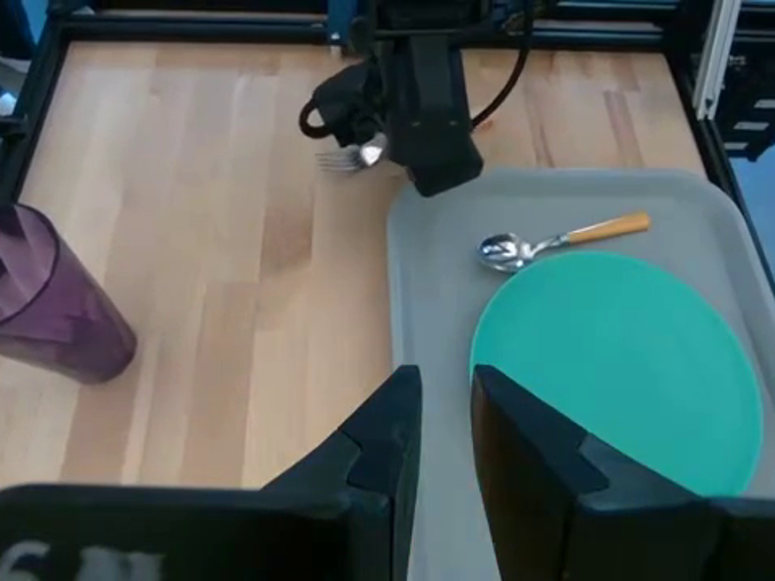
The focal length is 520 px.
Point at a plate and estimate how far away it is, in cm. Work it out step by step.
Position in the image: (599, 331)
Edge pixels: (506, 282), (760, 429)
Apparent size = sqrt((760 - 506)**2 + (429 - 282)**2) = 293 px
True size ~ 24.8 cm
Depth = focal length * true size / apparent size = 520 * 24.8 / 293 = 44.0 cm
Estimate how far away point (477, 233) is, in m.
0.528
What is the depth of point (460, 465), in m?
0.432
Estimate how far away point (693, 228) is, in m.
0.544
